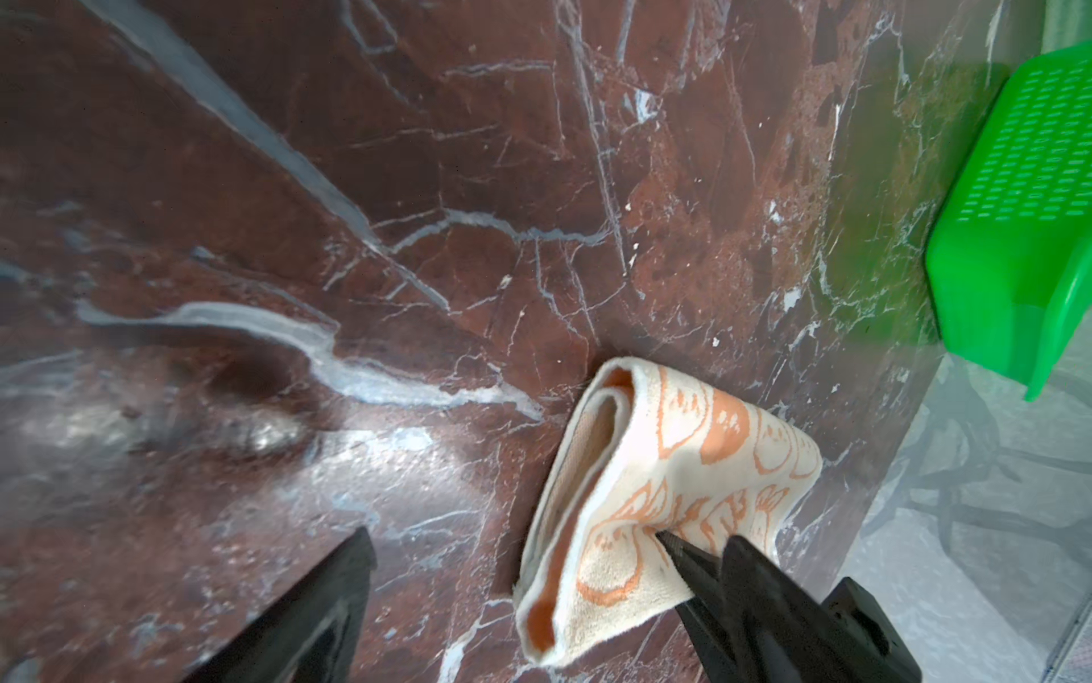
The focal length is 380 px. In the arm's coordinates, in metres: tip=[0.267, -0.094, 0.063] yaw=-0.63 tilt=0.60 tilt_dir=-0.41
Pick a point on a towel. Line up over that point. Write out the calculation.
Towel: at (681, 473)
Spot straight below the gripper: (455, 446)
Error right in the picture ≈ 0.112 m
Error up in the picture ≈ -0.048 m
Picture right, in the arm's axes = (cos(yaw), sin(yaw)) = (cos(-0.63), sin(-0.63)) = (0.808, -0.589)
Picture up, in the arm's axes = (-sin(yaw), cos(yaw)) = (0.589, 0.808)
Move = error right · picture right + error up · picture up = 0.112 · (0.808, -0.589) + (-0.048) · (0.589, 0.808) = (0.062, -0.105) m
Target = tip + move = (0.267, -0.094) + (0.062, -0.105) = (0.329, -0.199) m
Length of the move = √(0.062² + (-0.105)²) = 0.122 m
Lined up before the move (within 0.02 m)? 0.122 ≥ 0.02, so no
